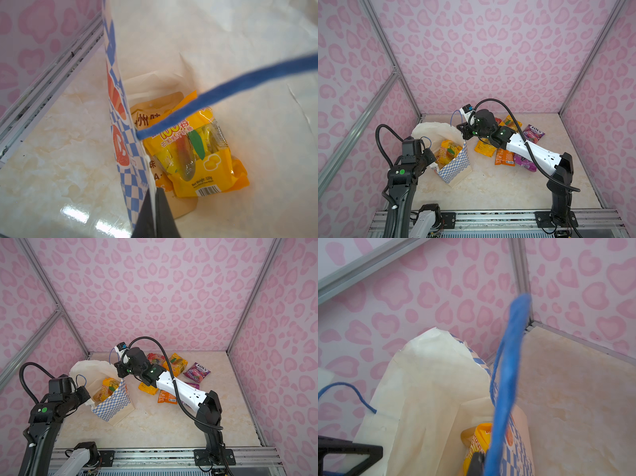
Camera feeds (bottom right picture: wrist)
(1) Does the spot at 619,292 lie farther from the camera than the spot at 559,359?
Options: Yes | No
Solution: No
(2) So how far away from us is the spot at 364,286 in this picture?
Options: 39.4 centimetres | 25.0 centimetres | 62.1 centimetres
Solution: 39.4 centimetres
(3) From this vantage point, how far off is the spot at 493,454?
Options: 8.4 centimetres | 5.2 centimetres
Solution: 8.4 centimetres
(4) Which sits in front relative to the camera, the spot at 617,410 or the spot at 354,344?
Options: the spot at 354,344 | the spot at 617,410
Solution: the spot at 617,410
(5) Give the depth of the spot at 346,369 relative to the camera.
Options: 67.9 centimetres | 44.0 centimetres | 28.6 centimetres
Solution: 44.0 centimetres
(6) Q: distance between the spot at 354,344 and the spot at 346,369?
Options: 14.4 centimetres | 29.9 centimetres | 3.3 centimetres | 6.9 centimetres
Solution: 6.9 centimetres
